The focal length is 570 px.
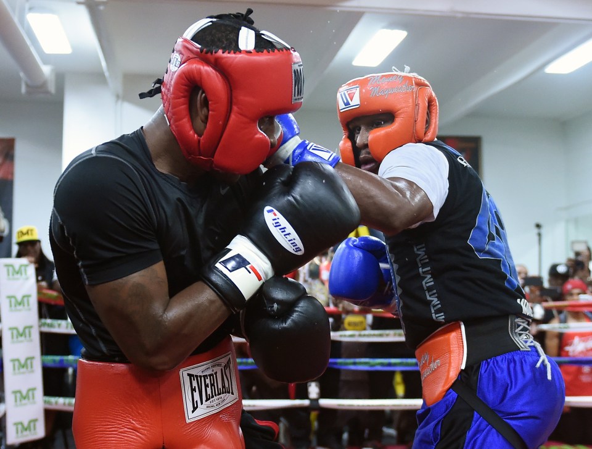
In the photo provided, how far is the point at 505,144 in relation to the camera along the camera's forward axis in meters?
8.99

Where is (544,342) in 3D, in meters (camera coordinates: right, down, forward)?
(1.67, 0.79, 3.85)

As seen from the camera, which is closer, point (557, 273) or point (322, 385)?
point (322, 385)

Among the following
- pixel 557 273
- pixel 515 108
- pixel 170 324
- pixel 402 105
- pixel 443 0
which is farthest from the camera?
pixel 515 108

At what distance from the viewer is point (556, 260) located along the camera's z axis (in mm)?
9352

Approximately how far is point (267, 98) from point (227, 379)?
64 cm

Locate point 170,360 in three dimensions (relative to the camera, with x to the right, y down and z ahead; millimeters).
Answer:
(-243, 263, 1107)

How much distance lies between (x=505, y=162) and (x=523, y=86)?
2161mm

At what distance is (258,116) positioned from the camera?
1177mm

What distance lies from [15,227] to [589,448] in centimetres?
760

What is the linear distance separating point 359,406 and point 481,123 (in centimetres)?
598

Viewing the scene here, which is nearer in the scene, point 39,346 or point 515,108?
point 39,346

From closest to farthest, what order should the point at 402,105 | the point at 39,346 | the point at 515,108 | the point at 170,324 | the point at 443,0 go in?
the point at 170,324, the point at 402,105, the point at 39,346, the point at 443,0, the point at 515,108

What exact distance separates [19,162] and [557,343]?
7.52 meters

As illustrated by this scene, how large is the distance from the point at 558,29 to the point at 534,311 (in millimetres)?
3206

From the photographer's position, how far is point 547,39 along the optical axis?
5836mm

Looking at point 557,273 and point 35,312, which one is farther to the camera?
point 557,273

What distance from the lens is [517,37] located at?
562 cm

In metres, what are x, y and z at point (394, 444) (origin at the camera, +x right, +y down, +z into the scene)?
(0.70, 1.55, 4.04)

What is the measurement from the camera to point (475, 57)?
5883 mm

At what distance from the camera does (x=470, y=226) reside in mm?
1655

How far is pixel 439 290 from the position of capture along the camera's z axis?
5.36 feet

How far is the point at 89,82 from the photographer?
650 centimetres
